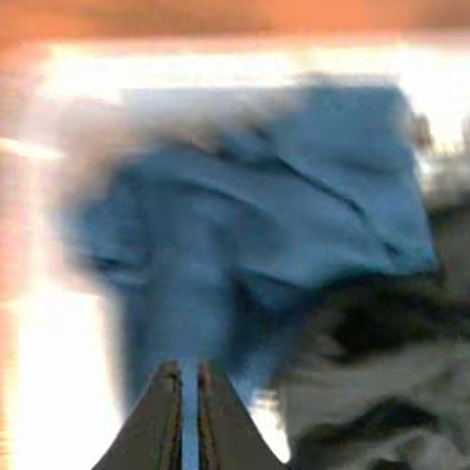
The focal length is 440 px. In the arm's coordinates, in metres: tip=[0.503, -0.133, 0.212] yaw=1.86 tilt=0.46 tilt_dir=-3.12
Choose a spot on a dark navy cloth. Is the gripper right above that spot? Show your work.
Dark navy cloth: at (221, 232)
Spot straight below the gripper: (156, 278)
Offset right in the picture ~ 0.038 m
Offset up in the picture ~ 0.028 m
Picture right, in the arm's axes = (cos(yaw), sin(yaw)) = (cos(1.86), sin(1.86)) = (-0.285, 0.958)
Picture up, in the arm's axes = (-sin(yaw), cos(yaw)) = (-0.958, -0.285)
Move = offset right * picture right + offset up * picture up = 0.038 * (-0.285, 0.958) + 0.028 * (-0.958, -0.285) = (-0.038, 0.028) m
Target = tip + move = (0.503, -0.133) + (-0.038, 0.028) = (0.465, -0.105) m
Length of the move = sqrt((-0.038)**2 + 0.028**2) = 0.047 m
Lined up (within 0.02 m)? 0.047 >= 0.02, so no
